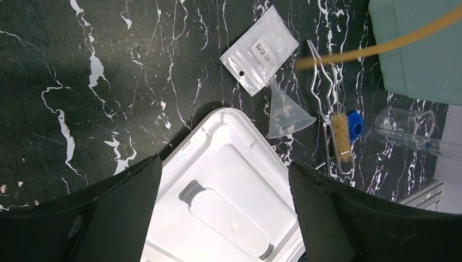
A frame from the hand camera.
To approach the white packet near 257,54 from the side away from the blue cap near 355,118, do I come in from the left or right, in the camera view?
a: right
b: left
b
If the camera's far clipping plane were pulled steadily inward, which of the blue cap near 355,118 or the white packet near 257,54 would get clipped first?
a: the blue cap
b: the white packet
a
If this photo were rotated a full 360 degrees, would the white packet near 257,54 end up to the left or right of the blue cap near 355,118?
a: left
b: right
a
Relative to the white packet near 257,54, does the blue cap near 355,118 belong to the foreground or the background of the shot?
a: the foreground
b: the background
b
